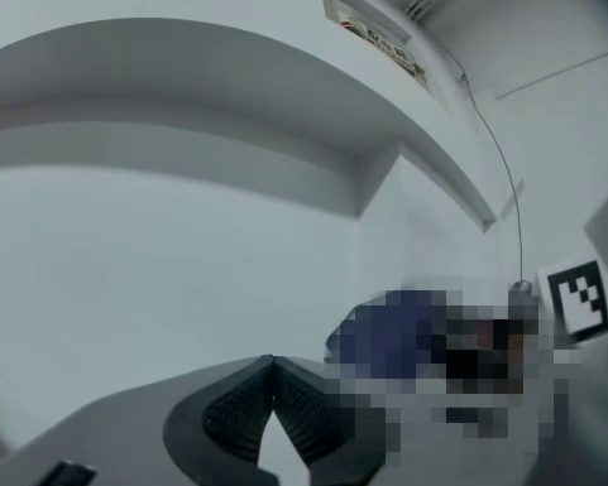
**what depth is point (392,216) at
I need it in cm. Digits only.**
35.5

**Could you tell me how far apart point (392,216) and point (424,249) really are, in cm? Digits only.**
10.1

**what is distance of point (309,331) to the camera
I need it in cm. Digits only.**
33.7

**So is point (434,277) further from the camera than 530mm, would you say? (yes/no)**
no

